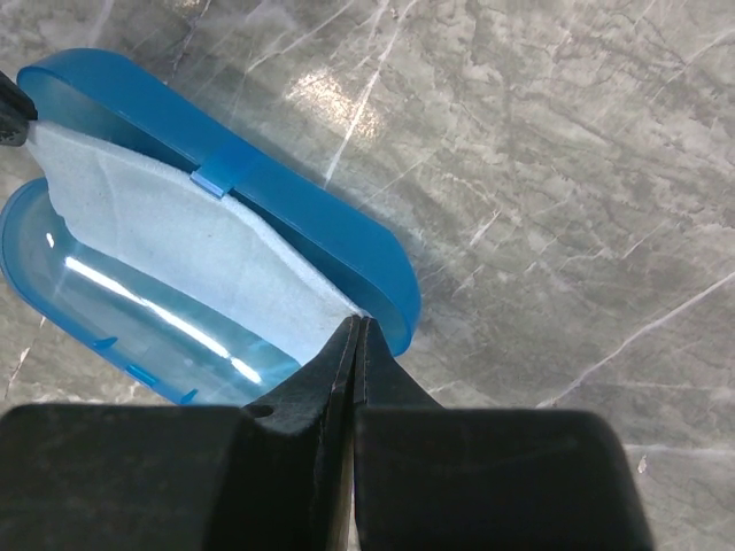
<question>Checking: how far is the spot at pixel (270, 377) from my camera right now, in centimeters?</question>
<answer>Roughly 20.5 centimeters.</answer>
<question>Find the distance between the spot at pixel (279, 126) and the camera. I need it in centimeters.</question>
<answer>Roughly 18.0 centimeters.</answer>
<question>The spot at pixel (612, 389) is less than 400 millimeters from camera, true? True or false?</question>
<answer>True.</answer>
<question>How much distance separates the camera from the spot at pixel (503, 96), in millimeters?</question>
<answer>Roughly 168 millimeters.</answer>
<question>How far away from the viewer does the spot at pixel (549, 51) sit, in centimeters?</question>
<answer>Roughly 16.3 centimeters.</answer>
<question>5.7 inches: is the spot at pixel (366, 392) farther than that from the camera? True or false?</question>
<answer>False.</answer>
